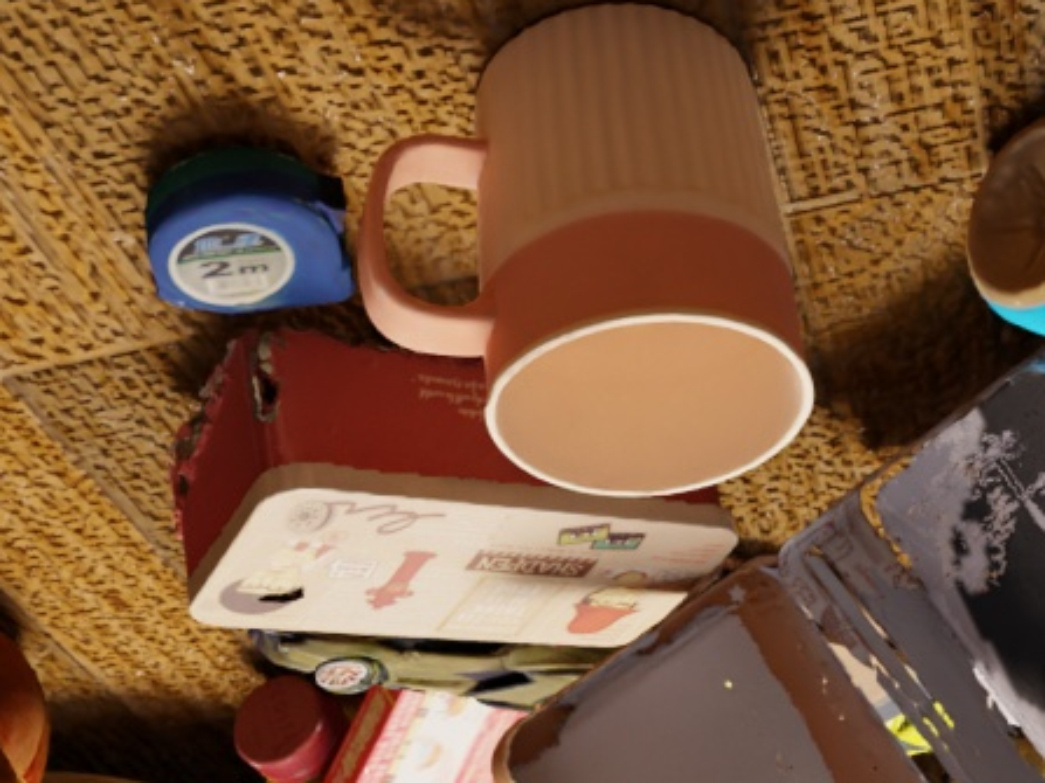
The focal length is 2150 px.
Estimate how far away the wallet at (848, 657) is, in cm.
87.7
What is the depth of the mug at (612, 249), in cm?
57.0
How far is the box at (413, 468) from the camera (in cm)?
70.5
